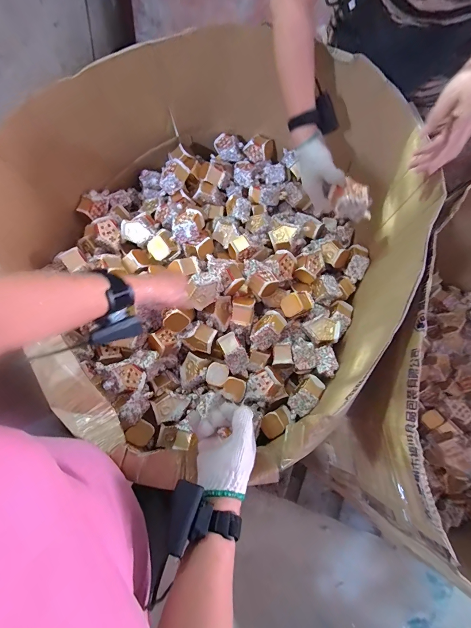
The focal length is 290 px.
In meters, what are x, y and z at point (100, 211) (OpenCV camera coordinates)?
(-0.361, -0.273, 0.773)

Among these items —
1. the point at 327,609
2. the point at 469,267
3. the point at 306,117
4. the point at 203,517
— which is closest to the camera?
the point at 203,517

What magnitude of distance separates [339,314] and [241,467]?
44.4 cm

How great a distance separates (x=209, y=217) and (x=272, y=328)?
0.39 metres

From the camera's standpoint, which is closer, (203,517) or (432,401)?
(203,517)

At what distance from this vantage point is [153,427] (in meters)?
0.60

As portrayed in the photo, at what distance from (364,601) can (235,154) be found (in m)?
1.73

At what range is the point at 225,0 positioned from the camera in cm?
121.8

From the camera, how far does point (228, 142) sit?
0.85 metres

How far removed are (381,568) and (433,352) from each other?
2.814 feet

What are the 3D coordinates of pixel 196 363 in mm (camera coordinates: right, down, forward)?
(-88, 111, 652)

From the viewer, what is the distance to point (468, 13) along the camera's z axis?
0.56 meters

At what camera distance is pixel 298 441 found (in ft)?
1.45

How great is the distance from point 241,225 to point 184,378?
43.7cm

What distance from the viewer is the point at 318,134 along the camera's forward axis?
59.7 centimetres

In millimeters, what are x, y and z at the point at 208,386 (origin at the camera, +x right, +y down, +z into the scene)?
(-63, 171, 680)

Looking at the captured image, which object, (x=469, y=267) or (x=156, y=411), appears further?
(x=469, y=267)

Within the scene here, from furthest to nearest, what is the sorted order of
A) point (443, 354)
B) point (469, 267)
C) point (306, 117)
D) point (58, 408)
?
1. point (469, 267)
2. point (443, 354)
3. point (306, 117)
4. point (58, 408)

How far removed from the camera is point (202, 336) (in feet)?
2.07

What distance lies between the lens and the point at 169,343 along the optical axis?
2.157ft

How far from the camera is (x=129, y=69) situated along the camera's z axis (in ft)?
2.08

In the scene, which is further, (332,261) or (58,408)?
(332,261)

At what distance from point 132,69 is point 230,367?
68.8 cm
